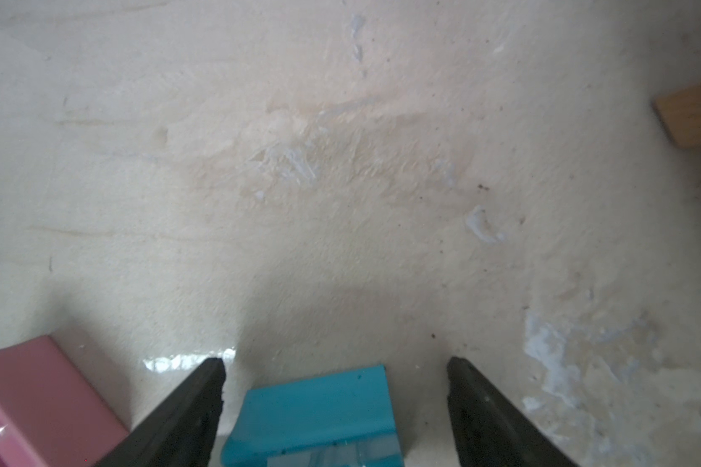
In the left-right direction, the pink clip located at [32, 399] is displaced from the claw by 10cm left.
